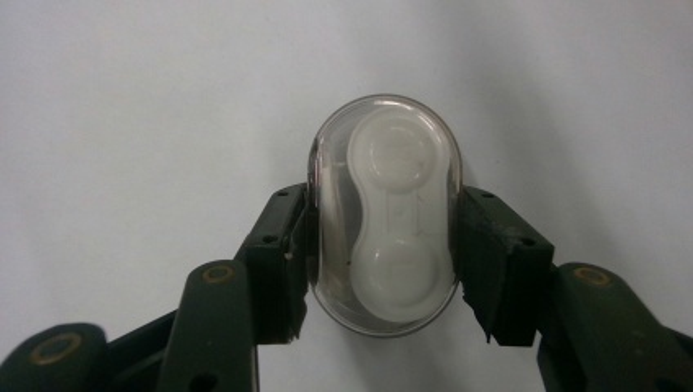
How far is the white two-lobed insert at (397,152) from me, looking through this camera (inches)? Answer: around 3.2 in
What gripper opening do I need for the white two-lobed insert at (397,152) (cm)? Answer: around 2.0 cm
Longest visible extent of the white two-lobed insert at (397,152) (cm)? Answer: around 4.9 cm
